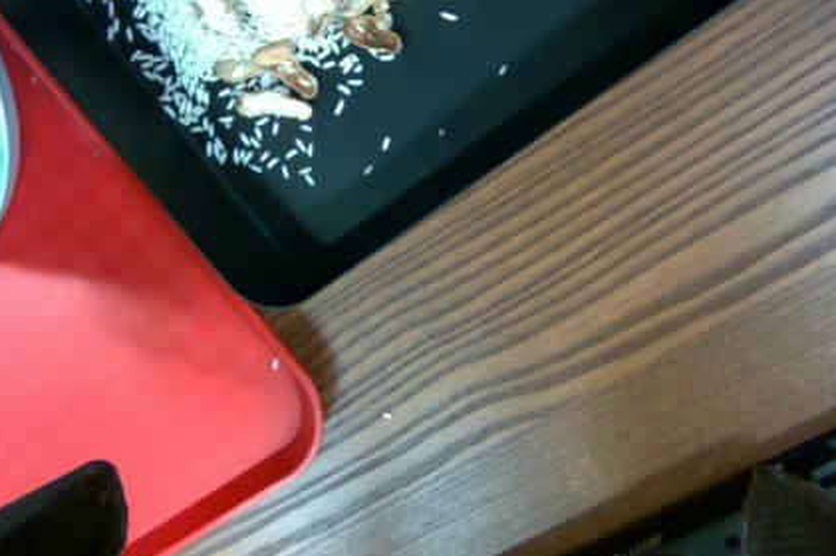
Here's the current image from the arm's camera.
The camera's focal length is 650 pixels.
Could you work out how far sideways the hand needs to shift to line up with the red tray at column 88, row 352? 18.6 centimetres left.
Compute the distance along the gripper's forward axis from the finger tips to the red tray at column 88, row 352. 21.8 centimetres.
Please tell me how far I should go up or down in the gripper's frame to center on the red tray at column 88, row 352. 11.7 centimetres down.
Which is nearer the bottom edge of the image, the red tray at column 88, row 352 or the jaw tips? The jaw tips.
